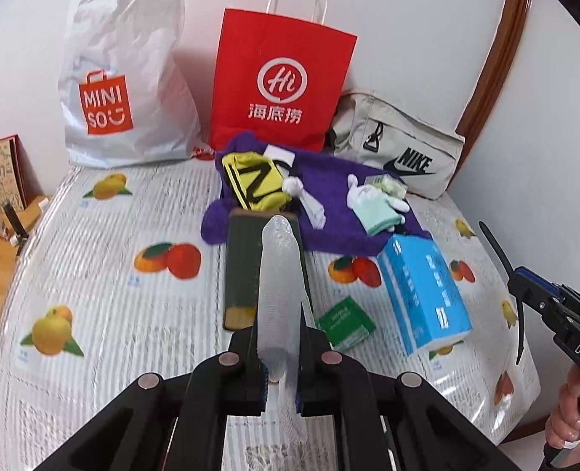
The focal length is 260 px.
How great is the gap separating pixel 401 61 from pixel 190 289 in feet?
2.156

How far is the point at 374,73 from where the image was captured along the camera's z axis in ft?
1.661

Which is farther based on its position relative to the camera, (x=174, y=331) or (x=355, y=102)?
(x=355, y=102)

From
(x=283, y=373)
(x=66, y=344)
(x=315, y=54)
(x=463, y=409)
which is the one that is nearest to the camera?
(x=283, y=373)

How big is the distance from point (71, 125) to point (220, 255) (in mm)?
333

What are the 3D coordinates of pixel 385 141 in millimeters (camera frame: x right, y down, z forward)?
(195, -192, 478)

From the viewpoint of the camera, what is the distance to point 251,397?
0.199 feet

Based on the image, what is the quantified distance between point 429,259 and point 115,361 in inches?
15.38

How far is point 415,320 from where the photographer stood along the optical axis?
0.273 metres

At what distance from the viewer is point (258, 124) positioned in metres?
0.441

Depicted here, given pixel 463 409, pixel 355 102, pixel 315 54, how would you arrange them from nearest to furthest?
pixel 463 409 → pixel 315 54 → pixel 355 102

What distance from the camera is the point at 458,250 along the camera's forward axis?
0.463 metres

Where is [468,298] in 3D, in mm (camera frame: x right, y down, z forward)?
(321, 110, 374)

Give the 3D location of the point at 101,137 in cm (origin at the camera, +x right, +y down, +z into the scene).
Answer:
(-28.4, -15.4, 29.6)

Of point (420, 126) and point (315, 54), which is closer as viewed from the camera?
point (315, 54)

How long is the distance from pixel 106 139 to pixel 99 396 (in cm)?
35.0

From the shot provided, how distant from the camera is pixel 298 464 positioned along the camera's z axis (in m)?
0.169

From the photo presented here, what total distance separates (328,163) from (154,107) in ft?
1.071

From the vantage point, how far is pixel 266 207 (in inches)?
13.50

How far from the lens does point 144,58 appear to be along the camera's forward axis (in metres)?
0.239

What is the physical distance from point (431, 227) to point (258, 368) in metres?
0.518

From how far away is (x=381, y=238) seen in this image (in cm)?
35.5

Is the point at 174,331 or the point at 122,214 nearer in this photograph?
the point at 174,331
